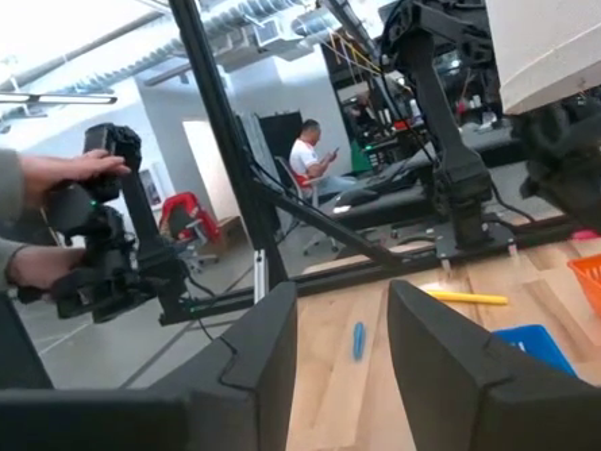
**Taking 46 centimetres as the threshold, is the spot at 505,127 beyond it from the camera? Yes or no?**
yes

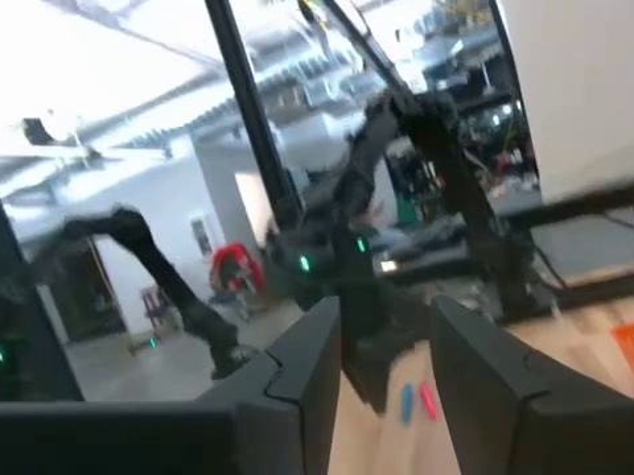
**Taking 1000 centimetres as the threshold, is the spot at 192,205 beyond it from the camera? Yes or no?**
no

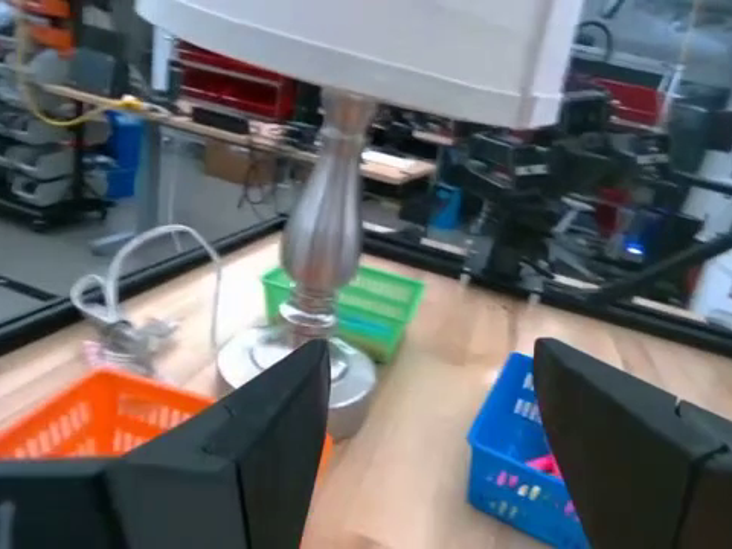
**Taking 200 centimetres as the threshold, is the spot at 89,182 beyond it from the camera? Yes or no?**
yes

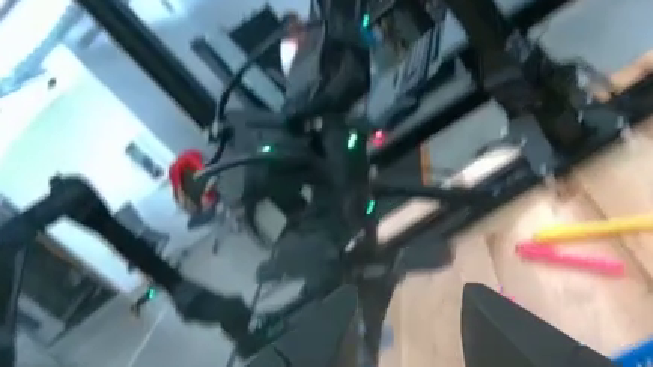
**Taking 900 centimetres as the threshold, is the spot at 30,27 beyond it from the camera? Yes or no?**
no

